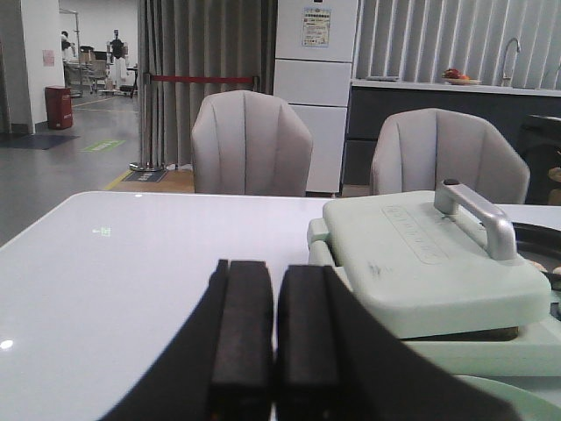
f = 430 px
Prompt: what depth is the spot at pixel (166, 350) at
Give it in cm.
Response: ~7.6cm.

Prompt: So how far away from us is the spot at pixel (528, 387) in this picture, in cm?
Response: ~39.7cm.

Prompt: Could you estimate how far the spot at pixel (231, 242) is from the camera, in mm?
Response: ~680mm.

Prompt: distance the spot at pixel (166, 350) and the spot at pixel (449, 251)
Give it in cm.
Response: ~38.9cm.

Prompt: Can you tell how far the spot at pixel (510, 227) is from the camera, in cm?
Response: ~39.5cm.

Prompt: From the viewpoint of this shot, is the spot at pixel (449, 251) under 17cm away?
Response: No.

